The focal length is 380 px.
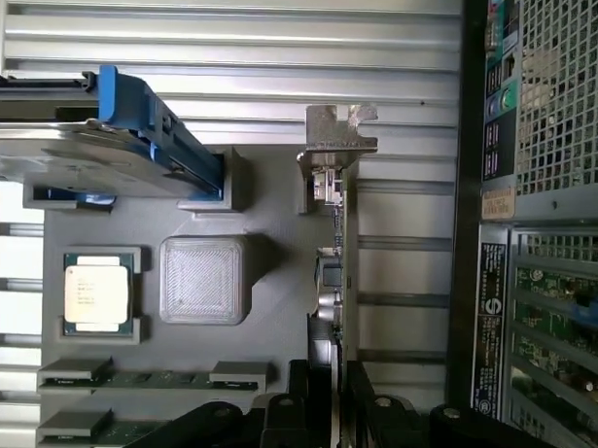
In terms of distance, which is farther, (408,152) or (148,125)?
(408,152)

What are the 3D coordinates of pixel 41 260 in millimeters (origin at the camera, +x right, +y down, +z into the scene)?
(-181, 26, 264)

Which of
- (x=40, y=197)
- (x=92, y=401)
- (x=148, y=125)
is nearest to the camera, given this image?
(x=148, y=125)

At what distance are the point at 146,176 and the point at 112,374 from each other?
5.92 inches

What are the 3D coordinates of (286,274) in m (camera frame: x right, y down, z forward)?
(-0.008, 0.034, 0.255)

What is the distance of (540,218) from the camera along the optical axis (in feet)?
0.583

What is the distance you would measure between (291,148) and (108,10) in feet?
0.543

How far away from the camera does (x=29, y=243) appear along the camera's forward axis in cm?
26.5

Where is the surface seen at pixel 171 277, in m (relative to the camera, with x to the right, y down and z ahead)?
(-0.039, 0.016, 0.117)

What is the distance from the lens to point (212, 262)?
11.6 cm

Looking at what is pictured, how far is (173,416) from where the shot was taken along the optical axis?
252mm

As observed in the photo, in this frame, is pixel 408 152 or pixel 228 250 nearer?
pixel 228 250

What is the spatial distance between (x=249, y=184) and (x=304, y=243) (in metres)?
0.054

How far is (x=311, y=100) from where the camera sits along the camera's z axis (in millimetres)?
263

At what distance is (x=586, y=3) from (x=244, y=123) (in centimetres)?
19.0

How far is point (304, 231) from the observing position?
255 millimetres

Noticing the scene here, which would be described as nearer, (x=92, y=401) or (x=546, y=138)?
(x=546, y=138)

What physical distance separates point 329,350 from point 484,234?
162 mm

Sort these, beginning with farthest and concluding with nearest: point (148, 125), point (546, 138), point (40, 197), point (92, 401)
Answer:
point (92, 401), point (40, 197), point (546, 138), point (148, 125)

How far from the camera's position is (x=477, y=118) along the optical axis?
0.242 meters

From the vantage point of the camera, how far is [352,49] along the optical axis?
0.862 ft

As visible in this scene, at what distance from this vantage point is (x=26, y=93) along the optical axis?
0.109 meters

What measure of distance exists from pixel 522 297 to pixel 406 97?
5.77 inches
